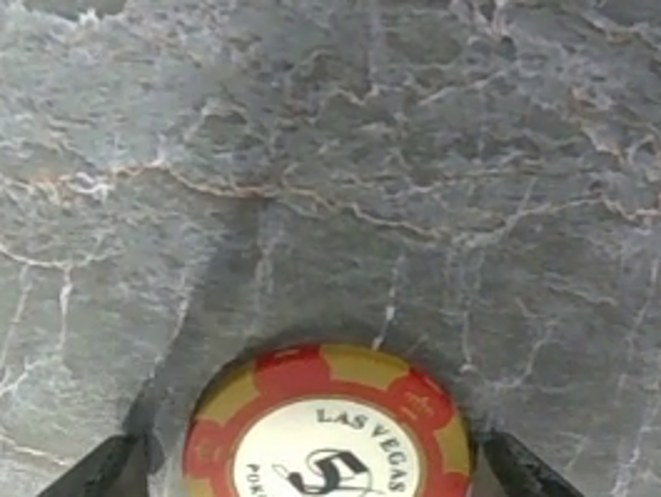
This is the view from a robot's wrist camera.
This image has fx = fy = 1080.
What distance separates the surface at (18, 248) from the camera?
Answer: Approximately 134 mm.
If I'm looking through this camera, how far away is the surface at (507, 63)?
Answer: Approximately 123 mm.
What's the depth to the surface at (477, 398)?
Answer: Approximately 145 mm.
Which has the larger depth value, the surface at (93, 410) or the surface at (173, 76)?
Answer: The surface at (93, 410).
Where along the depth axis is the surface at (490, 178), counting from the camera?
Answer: Approximately 130 mm.
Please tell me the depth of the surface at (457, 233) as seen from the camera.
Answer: Approximately 133 mm.
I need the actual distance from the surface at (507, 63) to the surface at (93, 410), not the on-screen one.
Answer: Approximately 71 mm.
